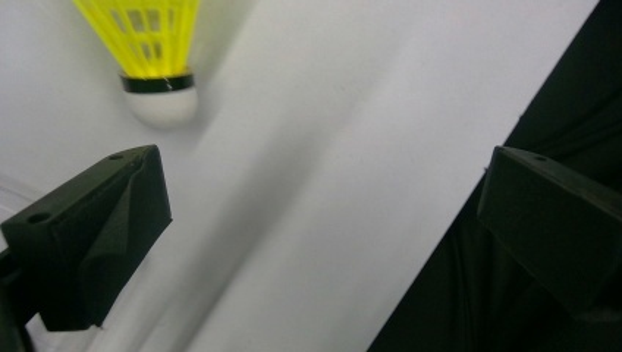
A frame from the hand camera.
Checking: how far is the shuttlecock at (150,44) from my camera right now, in cm? Roughly is fine. Leave out the unit. Answer: 11
Can you measure the spot at pixel (577,69) to the shuttlecock at (150,44), in cm? Roughly is fine. Leave out the unit. Answer: 31
the depth at the spot at pixel (577,69), in cm? Roughly is fine. Leave out the unit. Answer: 25
Estimate the camera's range to the spot at pixel (506,304). Use cm. Roughly is fine. Leave out the unit. Answer: 27
how far is the spot at pixel (574,248) from the spot at pixel (544,57) in real life
Use cm. Roughly is fine. Leave out the unit. Answer: 17
